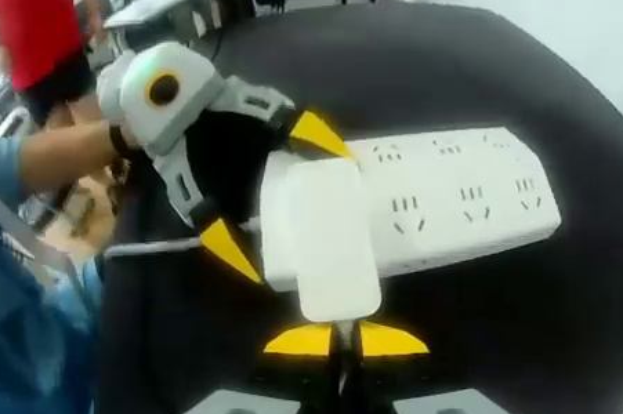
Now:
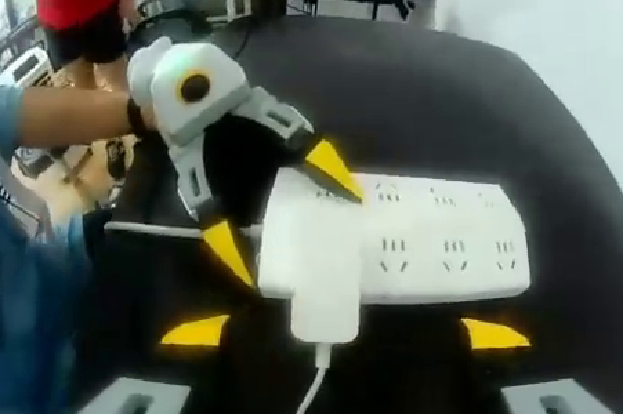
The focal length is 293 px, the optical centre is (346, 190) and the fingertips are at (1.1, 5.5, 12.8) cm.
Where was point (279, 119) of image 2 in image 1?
[257, 103]
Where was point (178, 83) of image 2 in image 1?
[146, 88]
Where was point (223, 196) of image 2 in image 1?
[214, 195]
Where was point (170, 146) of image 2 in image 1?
[153, 159]
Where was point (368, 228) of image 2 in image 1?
[373, 192]
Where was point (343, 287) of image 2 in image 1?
[357, 259]
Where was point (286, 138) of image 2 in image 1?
[267, 120]
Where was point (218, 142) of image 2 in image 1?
[201, 143]
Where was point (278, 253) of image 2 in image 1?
[279, 239]
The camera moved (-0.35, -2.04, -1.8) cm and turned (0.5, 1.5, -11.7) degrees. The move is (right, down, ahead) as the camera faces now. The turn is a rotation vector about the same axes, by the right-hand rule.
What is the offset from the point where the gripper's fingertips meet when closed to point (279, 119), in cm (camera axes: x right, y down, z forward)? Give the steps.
In image 1: (257, 103)
Lens distortion: too large to triangulate
Estimated depth ≈ 21.8 cm
Right of the camera ≈ -5.2 cm
Down from the camera ≈ -5.5 cm
From the fingertips = (right, down, depth) - fingertips = (-5.2, -5.5, 21.8) - (1.1, 5.5, 12.8) = (-6.3, -11.0, 9.0) cm
Between the fingers? no
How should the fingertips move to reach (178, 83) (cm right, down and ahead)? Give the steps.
In image 1: (146, 88)
Lens distortion: too large to triangulate
Estimated depth ≈ 16.7 cm
Right of the camera ≈ -11.4 cm
Down from the camera ≈ -7.3 cm
From the fingertips = (right, down, depth) - fingertips = (-11.4, -7.3, 16.7) - (1.1, 5.5, 12.8) = (-12.5, -12.8, 3.9) cm
Between the fingers? no
